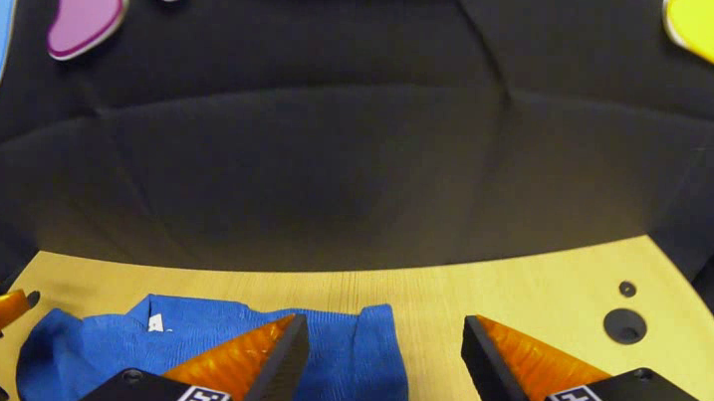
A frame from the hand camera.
Measured from the camera, the farther of the spot at 450,245 and the spot at 204,5 is the spot at 450,245.
The camera is separated from the spot at 605,281 by twenty-eight centimetres.
The camera depth at the spot at 423,285 is thirty-three centimetres.
